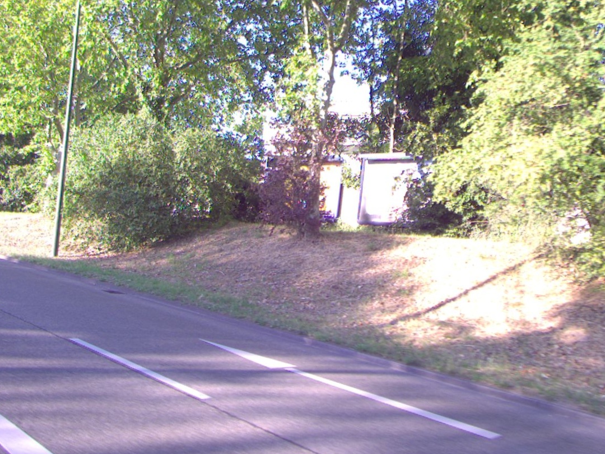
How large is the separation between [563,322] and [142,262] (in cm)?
1437

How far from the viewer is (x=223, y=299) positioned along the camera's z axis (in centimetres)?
1315

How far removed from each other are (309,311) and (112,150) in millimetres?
12567

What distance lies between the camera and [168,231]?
21.1 m

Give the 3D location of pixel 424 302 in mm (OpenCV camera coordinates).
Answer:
(2744, 1634, 12208)

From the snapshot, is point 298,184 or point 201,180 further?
point 201,180

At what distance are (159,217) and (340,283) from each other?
31.1 feet

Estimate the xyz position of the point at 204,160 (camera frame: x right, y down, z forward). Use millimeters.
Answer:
(-3738, -2415, 21606)

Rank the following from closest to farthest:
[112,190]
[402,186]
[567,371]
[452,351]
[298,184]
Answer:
[567,371] → [452,351] → [298,184] → [112,190] → [402,186]

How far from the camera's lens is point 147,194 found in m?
21.2

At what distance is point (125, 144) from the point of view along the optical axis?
21.4 meters

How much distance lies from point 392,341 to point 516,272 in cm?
510

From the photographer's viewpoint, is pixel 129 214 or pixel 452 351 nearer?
pixel 452 351

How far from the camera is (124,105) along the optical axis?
37.2 meters

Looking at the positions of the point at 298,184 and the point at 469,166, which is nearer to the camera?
the point at 469,166

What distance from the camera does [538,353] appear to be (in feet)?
29.8

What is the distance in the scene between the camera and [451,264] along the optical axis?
14.1 meters

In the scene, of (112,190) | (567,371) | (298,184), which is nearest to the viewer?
(567,371)

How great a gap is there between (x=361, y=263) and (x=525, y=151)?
6781 millimetres

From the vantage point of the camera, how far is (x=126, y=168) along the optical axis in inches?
831

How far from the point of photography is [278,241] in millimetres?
18865

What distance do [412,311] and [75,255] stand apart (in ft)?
48.3

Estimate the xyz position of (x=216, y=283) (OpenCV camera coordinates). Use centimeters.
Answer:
(-237, 153, 1539)
